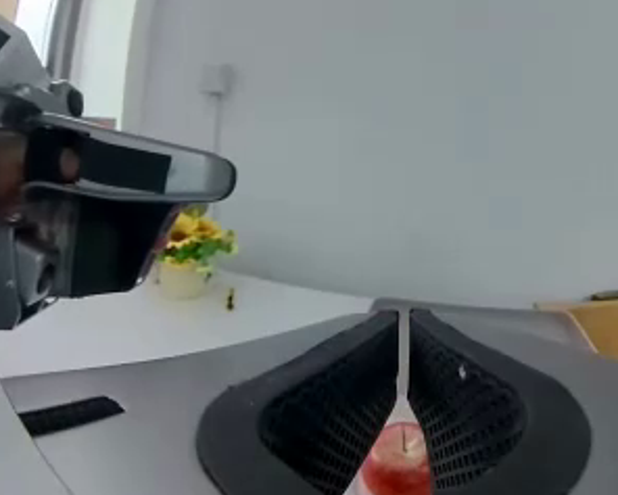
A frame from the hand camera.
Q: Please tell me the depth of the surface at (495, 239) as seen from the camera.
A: 69.0 centimeters or so.
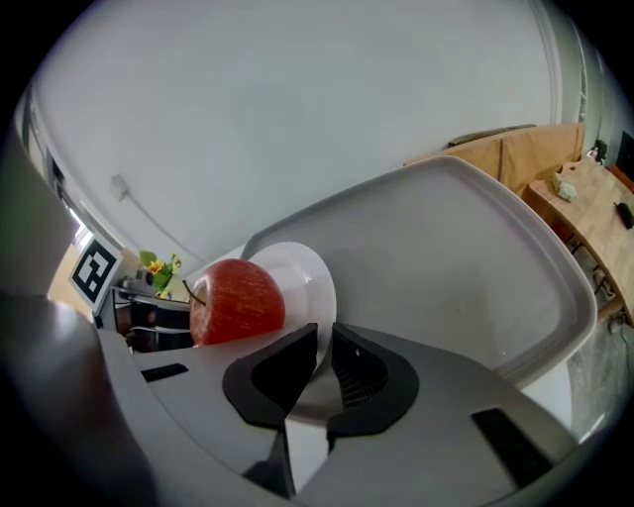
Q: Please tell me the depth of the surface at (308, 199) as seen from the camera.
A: 43.9 centimeters or so.
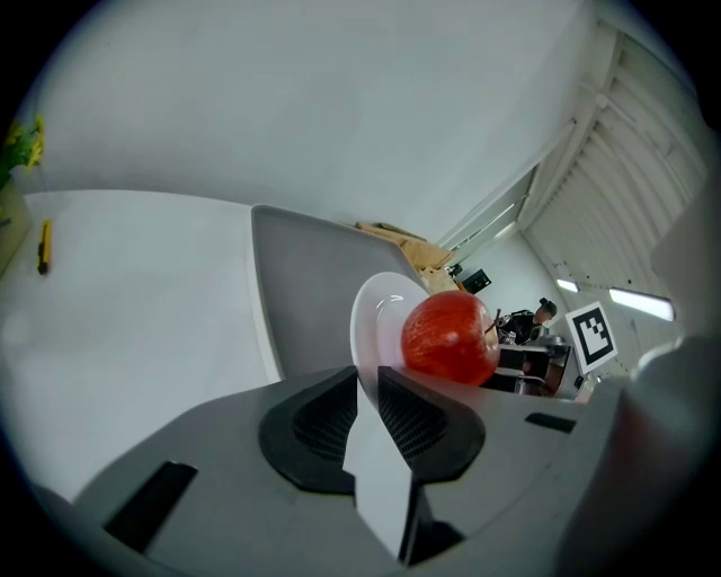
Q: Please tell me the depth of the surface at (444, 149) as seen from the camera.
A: 49.2 centimeters or so.
